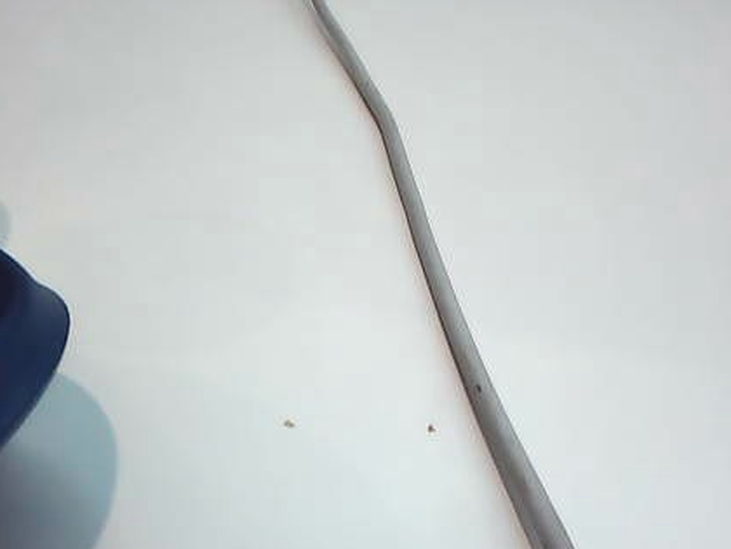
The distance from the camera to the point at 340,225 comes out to 307 millimetres.
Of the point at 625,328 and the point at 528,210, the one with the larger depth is the point at 528,210.
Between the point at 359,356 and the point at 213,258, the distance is 74 millimetres.
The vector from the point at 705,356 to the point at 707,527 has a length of 62 millimetres.
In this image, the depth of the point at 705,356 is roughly 251 millimetres.
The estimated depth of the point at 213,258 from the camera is 294 millimetres.
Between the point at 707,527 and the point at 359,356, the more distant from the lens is the point at 359,356.
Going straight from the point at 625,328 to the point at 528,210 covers 69 millimetres.
